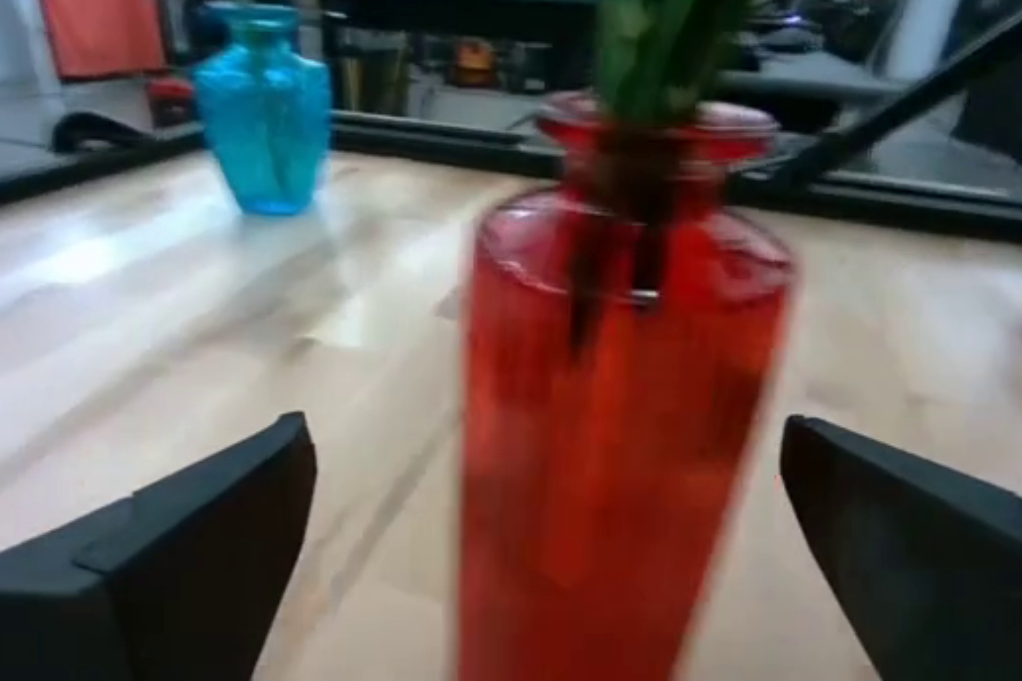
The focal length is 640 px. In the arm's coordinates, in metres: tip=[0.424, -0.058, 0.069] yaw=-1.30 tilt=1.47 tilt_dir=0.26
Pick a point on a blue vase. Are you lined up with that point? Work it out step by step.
Blue vase: at (262, 88)
Spot straight below the gripper: (554, 442)
Gap right in the image ~ -0.158 m
Gap up in the image ~ 0.332 m
Image right, in the arm's axes = (cos(yaw), sin(yaw)) = (cos(-1.30), sin(-1.30)) = (0.267, -0.964)
Image up, in the arm's axes = (-sin(yaw), cos(yaw)) = (0.964, 0.267)
Move = gap right * image right + gap up * image up = -0.158 * (0.267, -0.964) + 0.332 * (0.964, 0.267) = (0.278, 0.241) m
New position = tip + move = (0.424, -0.058) + (0.278, 0.241) = (0.702, 0.183) m
Distance to move = sqrt(0.278**2 + 0.241**2) = 0.368 m
Lined up (within 0.02 m)? 0.368 >= 0.02, so no
